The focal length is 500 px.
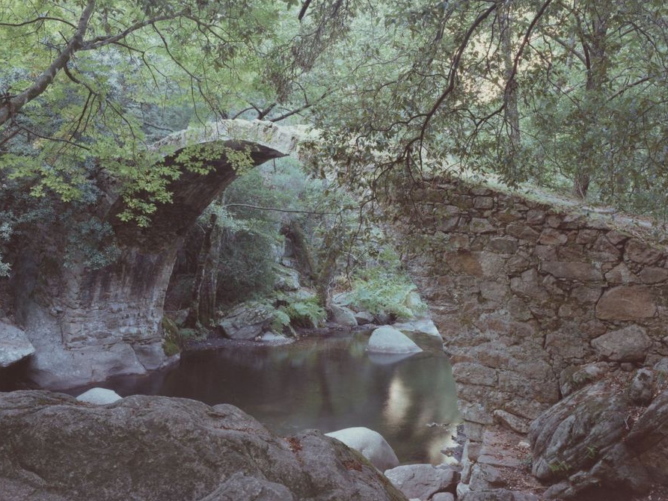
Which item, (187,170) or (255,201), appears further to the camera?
(255,201)

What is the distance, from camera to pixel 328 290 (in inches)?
576

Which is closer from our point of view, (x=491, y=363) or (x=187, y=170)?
(x=491, y=363)

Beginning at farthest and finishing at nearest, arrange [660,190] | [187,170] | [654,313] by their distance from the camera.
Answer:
[187,170], [654,313], [660,190]

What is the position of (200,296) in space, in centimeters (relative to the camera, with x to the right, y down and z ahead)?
(-334, 115, 1256)

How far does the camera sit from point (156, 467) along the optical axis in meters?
1.71

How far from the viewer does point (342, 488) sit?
1.78m

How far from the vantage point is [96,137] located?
18.1 feet

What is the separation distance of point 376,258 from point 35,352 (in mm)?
7686

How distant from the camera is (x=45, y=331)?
911cm

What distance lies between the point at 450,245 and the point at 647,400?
185 centimetres

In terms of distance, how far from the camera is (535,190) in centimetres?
464

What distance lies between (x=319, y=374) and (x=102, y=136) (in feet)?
20.0

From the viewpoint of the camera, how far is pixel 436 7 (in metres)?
2.51

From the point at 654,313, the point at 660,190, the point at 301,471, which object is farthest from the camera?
the point at 654,313

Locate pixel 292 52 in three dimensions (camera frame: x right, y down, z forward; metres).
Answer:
(-0.29, -1.36, 3.44)

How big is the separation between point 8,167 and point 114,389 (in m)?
4.13

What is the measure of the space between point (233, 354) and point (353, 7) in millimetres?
9018

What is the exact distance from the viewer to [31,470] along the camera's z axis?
166 centimetres

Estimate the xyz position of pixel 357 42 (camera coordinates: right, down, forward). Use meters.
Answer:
(0.44, -3.86, 9.34)

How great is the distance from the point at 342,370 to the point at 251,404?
2523 mm

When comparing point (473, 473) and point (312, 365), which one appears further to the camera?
point (312, 365)

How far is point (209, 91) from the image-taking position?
15.1ft
